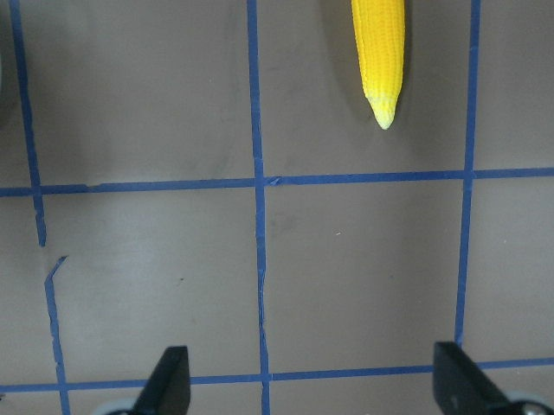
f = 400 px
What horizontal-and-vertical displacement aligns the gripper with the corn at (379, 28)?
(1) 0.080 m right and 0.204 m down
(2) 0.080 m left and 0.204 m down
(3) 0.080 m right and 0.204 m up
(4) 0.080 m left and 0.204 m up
3
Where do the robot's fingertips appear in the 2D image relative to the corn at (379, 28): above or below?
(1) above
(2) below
2
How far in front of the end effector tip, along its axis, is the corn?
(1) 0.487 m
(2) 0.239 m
2
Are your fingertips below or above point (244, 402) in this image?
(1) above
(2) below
1
